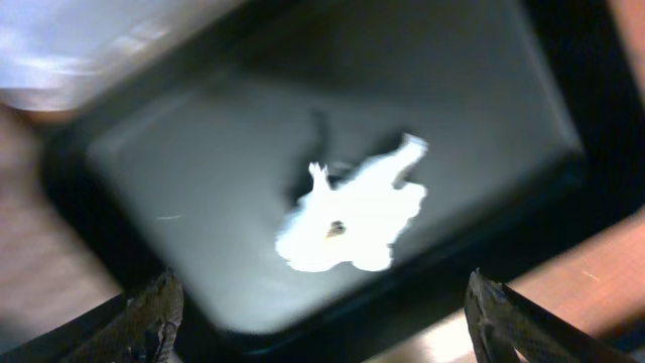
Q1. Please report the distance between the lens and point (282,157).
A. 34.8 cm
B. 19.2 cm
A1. B.

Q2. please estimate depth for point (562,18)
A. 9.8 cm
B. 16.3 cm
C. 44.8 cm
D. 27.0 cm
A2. B.

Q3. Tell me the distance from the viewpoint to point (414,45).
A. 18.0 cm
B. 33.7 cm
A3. A.

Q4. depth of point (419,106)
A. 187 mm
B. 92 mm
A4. A.

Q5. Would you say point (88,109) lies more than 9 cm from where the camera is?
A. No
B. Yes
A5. B.

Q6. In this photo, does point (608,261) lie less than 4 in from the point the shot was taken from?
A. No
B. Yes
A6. A.

